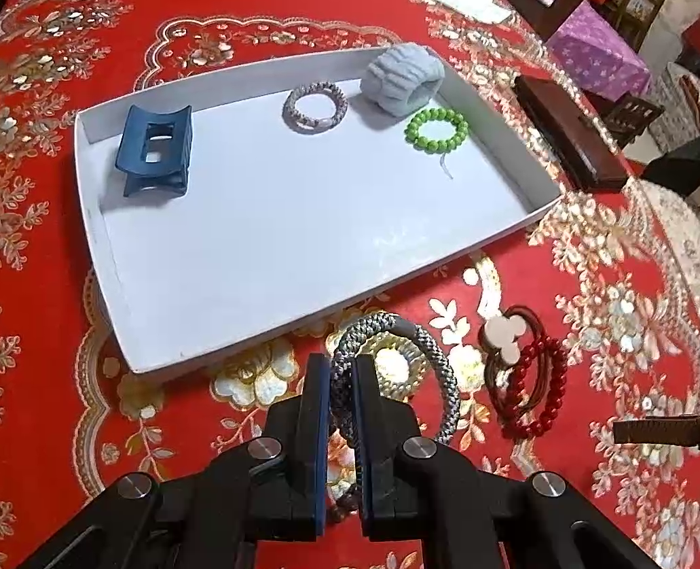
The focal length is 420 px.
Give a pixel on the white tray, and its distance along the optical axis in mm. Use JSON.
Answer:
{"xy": [179, 361], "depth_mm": 191}

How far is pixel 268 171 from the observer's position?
29.2cm

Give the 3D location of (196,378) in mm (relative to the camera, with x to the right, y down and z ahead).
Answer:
(-86, 53, 220)

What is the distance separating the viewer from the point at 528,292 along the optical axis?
0.984ft

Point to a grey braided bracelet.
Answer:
[430, 351]

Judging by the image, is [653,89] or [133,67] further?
[653,89]

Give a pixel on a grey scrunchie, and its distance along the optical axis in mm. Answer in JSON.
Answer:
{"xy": [403, 79], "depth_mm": 314}

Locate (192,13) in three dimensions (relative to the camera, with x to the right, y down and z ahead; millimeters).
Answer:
(-179, -310, 382)

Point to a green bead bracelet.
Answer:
[437,130]

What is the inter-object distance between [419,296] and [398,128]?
15.8 centimetres

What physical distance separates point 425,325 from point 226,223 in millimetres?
146

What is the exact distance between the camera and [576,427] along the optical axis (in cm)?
25.7

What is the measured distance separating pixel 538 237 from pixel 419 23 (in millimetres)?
337

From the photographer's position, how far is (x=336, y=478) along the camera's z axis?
0.21 meters

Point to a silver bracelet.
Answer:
(315, 107)

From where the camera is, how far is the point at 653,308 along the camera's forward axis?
330 mm

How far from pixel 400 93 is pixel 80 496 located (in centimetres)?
36.4

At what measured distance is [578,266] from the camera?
12.86 inches

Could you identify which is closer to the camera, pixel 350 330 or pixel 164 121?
pixel 350 330

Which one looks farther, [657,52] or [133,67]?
[657,52]

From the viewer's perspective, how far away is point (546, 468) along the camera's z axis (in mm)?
239

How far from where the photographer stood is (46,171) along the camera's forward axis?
0.25 m
